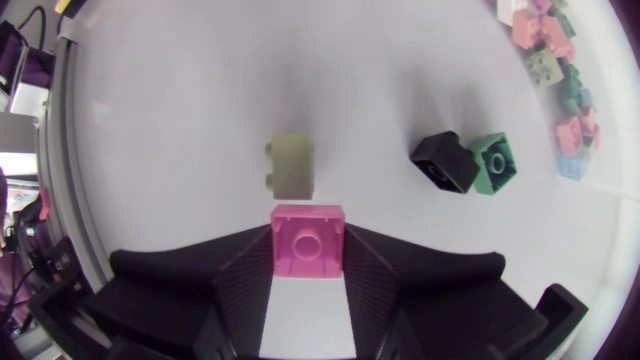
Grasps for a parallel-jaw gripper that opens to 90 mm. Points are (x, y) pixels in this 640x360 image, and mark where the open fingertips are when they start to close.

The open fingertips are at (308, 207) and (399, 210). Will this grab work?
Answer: No

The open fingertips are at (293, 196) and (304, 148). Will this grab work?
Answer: No

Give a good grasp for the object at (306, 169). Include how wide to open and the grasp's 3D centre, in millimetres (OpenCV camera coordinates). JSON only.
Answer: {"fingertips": [[254, 172], [333, 171]], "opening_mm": 46, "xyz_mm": [-10, 2, 130]}

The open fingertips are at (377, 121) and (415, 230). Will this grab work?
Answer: No

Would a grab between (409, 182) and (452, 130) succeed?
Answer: Yes

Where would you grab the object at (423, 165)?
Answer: [[430, 109], [439, 216]]

